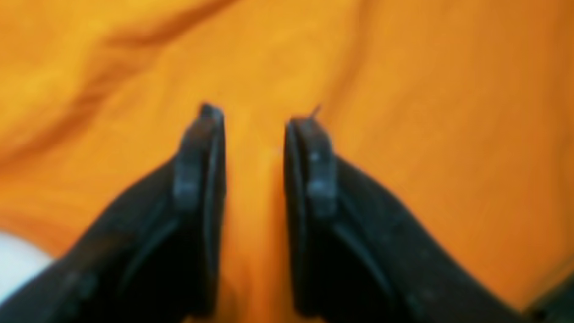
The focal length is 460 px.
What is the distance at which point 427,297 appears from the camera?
0.065 meters

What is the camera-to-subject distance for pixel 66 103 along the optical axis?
0.496 feet

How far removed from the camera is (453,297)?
0.214ft

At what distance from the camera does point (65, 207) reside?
0.478 feet

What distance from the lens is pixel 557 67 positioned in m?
0.204

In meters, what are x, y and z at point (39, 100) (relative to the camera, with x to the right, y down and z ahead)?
(-0.082, -0.020, 0.149)

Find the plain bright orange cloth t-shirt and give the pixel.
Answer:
(437, 41)

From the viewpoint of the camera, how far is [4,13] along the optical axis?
0.154 metres

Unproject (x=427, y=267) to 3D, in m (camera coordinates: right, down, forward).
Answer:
(0.021, 0.016, 0.070)

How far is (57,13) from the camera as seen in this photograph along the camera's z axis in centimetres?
15.7

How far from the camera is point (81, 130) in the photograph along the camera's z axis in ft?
0.503
